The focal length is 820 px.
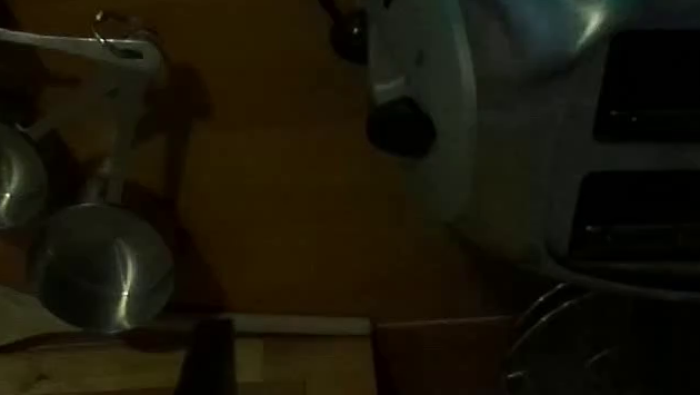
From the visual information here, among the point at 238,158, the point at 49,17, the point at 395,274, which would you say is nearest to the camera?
the point at 49,17

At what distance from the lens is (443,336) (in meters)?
0.557

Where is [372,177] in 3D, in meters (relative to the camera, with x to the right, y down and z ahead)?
(0.013, -0.012, 0.491)

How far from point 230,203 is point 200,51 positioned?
0.098 metres

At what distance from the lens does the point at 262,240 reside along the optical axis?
51.0 centimetres

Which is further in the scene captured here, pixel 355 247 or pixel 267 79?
pixel 355 247

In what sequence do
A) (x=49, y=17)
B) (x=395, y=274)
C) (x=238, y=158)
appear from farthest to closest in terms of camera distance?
(x=395, y=274), (x=238, y=158), (x=49, y=17)

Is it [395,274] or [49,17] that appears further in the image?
[395,274]

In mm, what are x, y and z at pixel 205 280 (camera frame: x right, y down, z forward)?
(-95, 54, 524)

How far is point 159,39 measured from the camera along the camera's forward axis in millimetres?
435

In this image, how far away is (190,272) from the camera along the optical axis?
52.0 cm

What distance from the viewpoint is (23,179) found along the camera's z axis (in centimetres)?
46.5

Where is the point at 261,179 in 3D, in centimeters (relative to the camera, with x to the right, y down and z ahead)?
(-5.3, -1.0, 48.6)

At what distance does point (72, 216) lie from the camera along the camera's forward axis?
463 mm

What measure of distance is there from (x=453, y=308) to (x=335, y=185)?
0.127 meters

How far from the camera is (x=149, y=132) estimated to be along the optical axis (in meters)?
0.465

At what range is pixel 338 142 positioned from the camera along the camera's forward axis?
47.7cm

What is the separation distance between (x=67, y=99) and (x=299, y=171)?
138 mm

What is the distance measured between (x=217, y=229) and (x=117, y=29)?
142mm

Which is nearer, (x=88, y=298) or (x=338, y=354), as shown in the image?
(x=88, y=298)

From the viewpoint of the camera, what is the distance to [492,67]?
1.011 ft

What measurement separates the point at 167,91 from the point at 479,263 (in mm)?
224

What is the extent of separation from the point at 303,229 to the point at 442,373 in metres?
0.156
